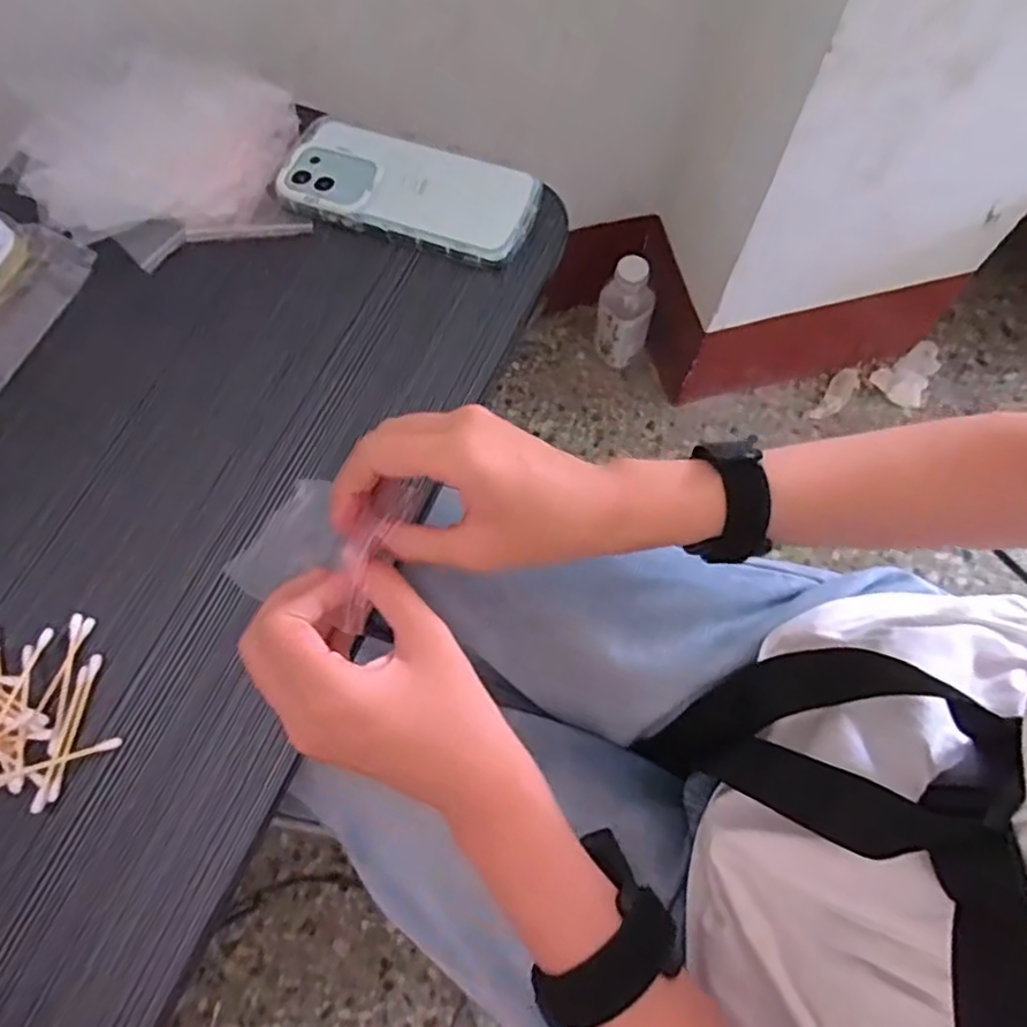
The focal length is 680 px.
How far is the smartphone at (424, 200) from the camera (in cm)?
44.9
